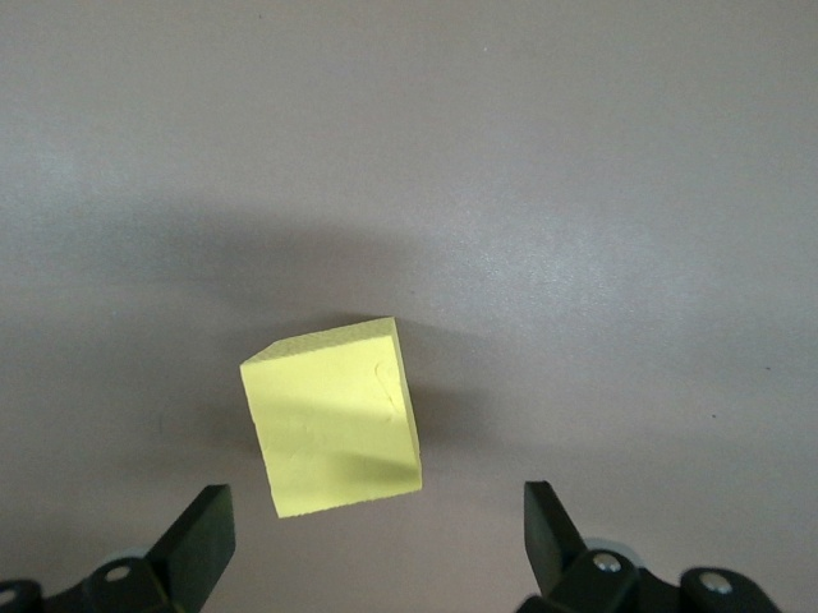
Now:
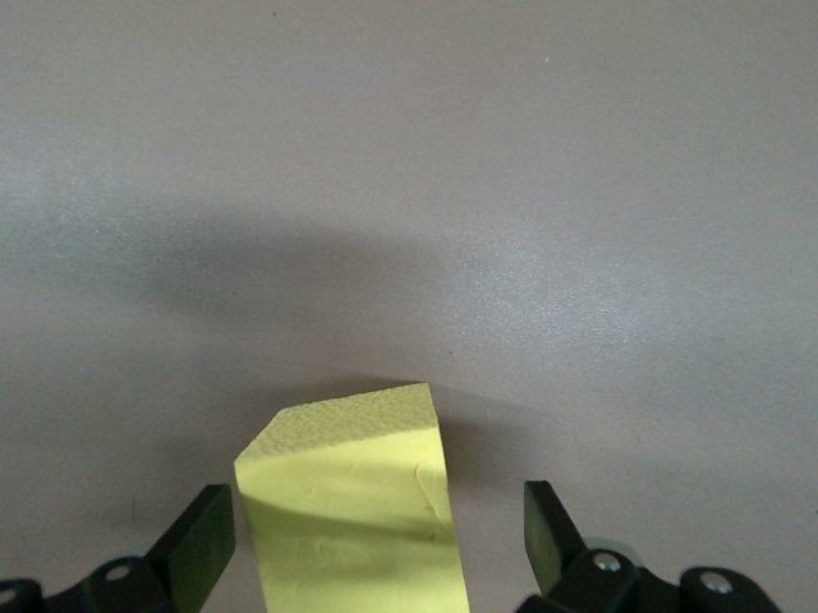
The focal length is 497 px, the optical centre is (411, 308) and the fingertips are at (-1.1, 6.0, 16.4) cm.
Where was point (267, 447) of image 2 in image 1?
[264, 357]
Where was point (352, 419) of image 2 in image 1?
[330, 339]
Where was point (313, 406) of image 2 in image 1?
[301, 337]
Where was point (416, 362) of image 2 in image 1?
[384, 300]
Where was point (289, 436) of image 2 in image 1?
[281, 350]
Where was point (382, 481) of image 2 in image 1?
[350, 375]
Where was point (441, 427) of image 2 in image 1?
[406, 353]
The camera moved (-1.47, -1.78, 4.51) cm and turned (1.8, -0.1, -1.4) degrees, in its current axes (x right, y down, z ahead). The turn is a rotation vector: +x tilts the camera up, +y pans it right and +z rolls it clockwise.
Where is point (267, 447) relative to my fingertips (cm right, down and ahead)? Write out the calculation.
Match in image 1: (264, 357)
Lens distortion: small
Without the rotation = (264, 357) rotated by (-1.8, 0.1, 1.4) degrees = (263, 369)
Disparity in y = 369 − 447 = -78 px
Pixels from centre = 369 − 308 = 61 px
Depth = (focal length × move down − pixels from centre × move ahead) ÷ disparity = (497 × (-1.78) − 61 × 4.51) ÷ (-78) = (-884.66 − 275.11) ÷ (-78) = -1159.77 ÷ (-78) = 14.9 cm
Right of the camera = (x − centre x) × depth ÷ focal length = (267 − 411) × 14.9 ÷ 497 = -4.3 cm
Down from the camera = (y − centre y) × depth ÷ focal length = (447 − 308) × 14.9 ÷ 497 = 4.2 cm
Offset = (right, down, depth) − fingertips = (-4.3, 4.2, 14.9) − (-1.1, 6.0, 16.4) = (-3.2, -1.8, -1.5) cm
Between the fingers? no
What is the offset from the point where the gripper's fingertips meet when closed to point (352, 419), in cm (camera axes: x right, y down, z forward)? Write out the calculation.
Match in image 1: (330, 339)
Lens distortion: small
Without the rotation = (330, 339) rotated by (-1.8, 0.1, 1.4) degrees = (330, 353)
Disparity in y = 353 − 419 = -66 px
Pixels from centre = 353 − 308 = 45 px
Depth = (focal length × move down − pixels from centre × move ahead) ÷ disparity = (497 × (-1.78) − 45 × 4.51) ÷ (-66) = (-884.66 − 202.95) ÷ (-66) = -1087.61 ÷ (-66) = 16.5 cm
Right of the camera = (x − centre x) × depth ÷ focal length = (352 − 411) × 16.5 ÷ 497 = -2.0 cm
Down from the camera = (y − centre y) × depth ÷ focal length = (419 − 308) × 16.5 ÷ 497 = 3.7 cm
Offset = (right, down, depth) − fingertips = (-2.0, 3.7, 16.5) − (-1.1, 6.0, 16.4) = (-0.9, -2.3, 0.1) cm
Between the fingers? no
